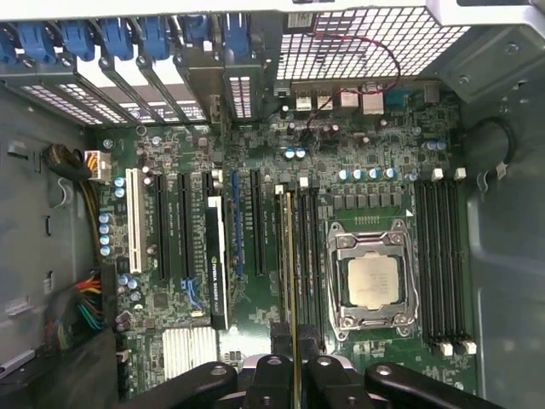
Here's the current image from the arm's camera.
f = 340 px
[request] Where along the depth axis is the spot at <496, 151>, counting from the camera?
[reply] Roughly 26.1 cm
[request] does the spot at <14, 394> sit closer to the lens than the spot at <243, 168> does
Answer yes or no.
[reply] Yes
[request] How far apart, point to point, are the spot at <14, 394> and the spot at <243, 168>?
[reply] Roughly 20.8 cm
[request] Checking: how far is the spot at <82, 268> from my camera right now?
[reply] Roughly 26.7 cm
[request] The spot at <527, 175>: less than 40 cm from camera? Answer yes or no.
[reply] Yes
